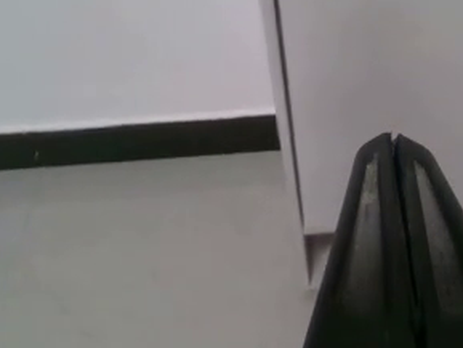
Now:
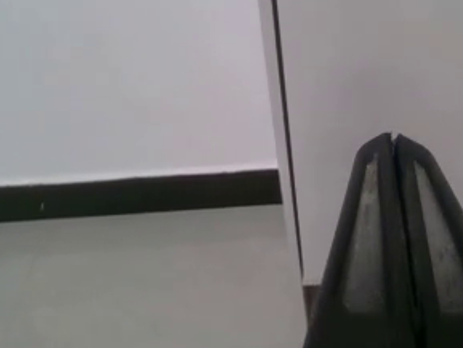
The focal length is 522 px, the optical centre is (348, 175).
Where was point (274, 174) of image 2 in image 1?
[272, 120]
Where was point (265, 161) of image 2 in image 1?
[262, 106]
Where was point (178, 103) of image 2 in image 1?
[170, 47]
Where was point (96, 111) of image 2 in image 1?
[85, 56]
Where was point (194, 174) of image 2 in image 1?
[189, 120]
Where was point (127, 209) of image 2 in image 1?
[122, 157]
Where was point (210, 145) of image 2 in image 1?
[205, 90]
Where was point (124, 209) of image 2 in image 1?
[119, 157]
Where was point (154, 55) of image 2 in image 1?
out of view
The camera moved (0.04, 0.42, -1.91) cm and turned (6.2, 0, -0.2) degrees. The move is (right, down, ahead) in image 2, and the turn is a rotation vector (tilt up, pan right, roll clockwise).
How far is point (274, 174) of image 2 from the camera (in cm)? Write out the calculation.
Match in image 1: (272, 120)
Lens distortion: small
Corrected for the turn = (272, 120) rotated by (-6.2, 0, 0.2) degrees = (273, 176)
Shift in y = 176 - 174 = 2 px, too small to triangulate
Depth ≈ 82.5 cm
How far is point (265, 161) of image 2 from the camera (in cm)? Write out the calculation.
Match in image 1: (262, 106)
Lens distortion: small
Corrected for the turn = (262, 106) rotated by (-6.2, 0, 0.2) degrees = (263, 163)
Shift in x = 263 - 265 = -2 px, too small to triangulate
Depth ≈ 81.4 cm
